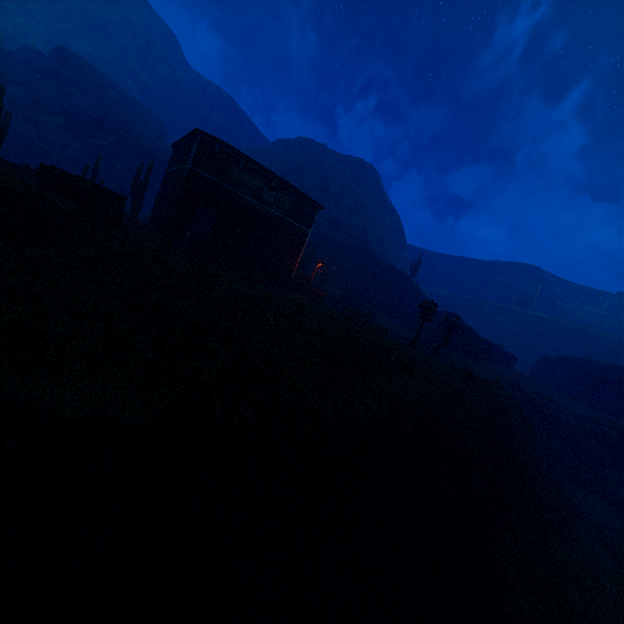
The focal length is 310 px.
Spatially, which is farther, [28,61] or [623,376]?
[28,61]

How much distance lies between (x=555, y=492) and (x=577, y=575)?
486cm

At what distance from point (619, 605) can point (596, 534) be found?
18.3 ft

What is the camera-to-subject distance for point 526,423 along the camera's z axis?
1856cm

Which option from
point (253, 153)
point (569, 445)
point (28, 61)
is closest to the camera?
point (569, 445)

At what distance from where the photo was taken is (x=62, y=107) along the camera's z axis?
39281 millimetres

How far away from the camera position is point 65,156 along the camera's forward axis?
37.0m

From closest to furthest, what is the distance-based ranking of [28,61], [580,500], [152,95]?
[580,500], [28,61], [152,95]

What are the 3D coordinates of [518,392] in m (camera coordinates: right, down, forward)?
(18.05, 7.04, 27.31)

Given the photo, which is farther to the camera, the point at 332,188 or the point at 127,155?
the point at 332,188

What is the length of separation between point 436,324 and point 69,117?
5123cm

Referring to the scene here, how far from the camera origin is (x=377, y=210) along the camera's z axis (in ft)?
201

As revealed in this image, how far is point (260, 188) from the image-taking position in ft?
72.2

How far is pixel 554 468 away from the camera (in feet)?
72.6

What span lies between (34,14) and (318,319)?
90937mm

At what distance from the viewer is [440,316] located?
35.6 meters

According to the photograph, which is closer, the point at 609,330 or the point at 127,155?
the point at 127,155

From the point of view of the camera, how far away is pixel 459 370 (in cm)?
1938

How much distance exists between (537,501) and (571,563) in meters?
2.32

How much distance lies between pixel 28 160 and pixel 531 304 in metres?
88.1

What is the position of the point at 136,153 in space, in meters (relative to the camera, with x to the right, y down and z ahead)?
(-23.85, -21.47, 42.28)

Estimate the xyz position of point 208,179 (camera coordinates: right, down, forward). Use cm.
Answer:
(-667, -848, 2003)

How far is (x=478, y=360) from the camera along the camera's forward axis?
99.7 feet
